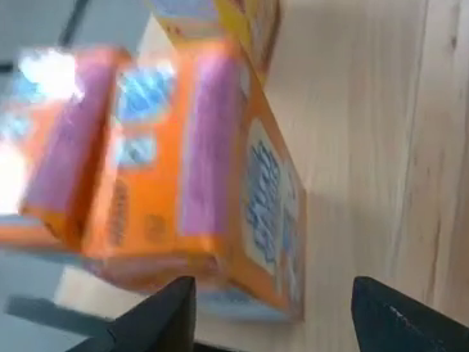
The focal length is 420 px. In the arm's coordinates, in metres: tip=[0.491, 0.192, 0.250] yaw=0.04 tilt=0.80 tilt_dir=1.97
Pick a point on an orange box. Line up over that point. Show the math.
Orange box: at (31, 190)
Spot straight below the gripper: (338, 341)
Error right in the picture ~ -0.068 m
Error up in the picture ~ 0.032 m
Picture right, in the arm's axes = (cos(yaw), sin(yaw)) = (cos(0.04), sin(0.04)) = (0.999, 0.040)
Picture up, in the arm's axes = (-sin(yaw), cos(yaw)) = (-0.040, 0.999)
Move = error right * picture right + error up * picture up = -0.068 * (0.999, 0.040) + 0.032 * (-0.040, 0.999) = (-0.069, 0.029) m
Target = tip + move = (0.491, 0.192) + (-0.069, 0.029) = (0.422, 0.221) m
Distance to move = sqrt((-0.069)**2 + 0.029**2) = 0.075 m
Lined up already (within 0.02 m)? 0.075 >= 0.02, so no
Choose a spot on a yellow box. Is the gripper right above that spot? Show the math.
Yellow box: at (197, 14)
Spot straight below the gripper: (338, 341)
Error right in the picture ~ -0.043 m
Error up in the picture ~ 0.149 m
Picture right, in the arm's axes = (cos(yaw), sin(yaw)) = (cos(0.04), sin(0.04)) = (0.999, 0.040)
Picture up, in the arm's axes = (-sin(yaw), cos(yaw)) = (-0.040, 0.999)
Move = error right * picture right + error up * picture up = -0.043 * (0.999, 0.040) + 0.149 * (-0.040, 0.999) = (-0.049, 0.147) m
Target = tip + move = (0.491, 0.192) + (-0.049, 0.147) = (0.442, 0.339) m
Distance to move = sqrt((-0.049)**2 + 0.147**2) = 0.155 m
Lined up (within 0.02 m)? 0.155 >= 0.02, so no
